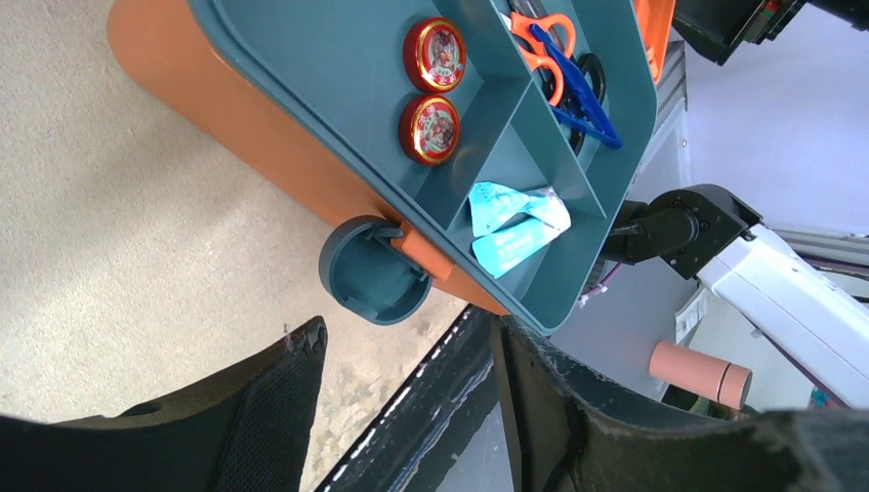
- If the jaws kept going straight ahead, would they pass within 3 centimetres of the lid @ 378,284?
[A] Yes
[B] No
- A
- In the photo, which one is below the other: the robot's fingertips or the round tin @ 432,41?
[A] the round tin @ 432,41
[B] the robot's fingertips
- B
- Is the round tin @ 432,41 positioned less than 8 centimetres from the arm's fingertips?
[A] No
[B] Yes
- A
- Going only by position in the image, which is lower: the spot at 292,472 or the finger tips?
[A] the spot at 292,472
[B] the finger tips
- A
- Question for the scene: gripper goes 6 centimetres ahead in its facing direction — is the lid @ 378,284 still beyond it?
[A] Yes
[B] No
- B
